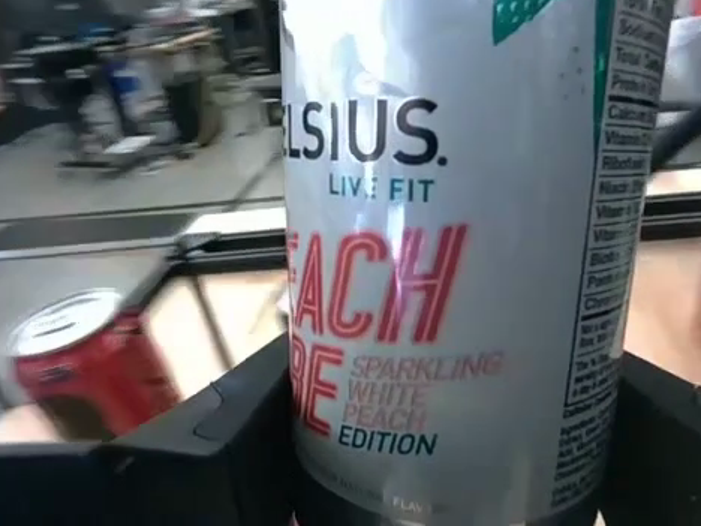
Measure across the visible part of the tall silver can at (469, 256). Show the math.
Actual size ≈ 5.1 cm
Edge pixels: (289, 256), (632, 256)
Size in the image = 632 − 289 = 343 px
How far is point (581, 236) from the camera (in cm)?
6.4
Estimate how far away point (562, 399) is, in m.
0.068
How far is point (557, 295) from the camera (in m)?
0.064
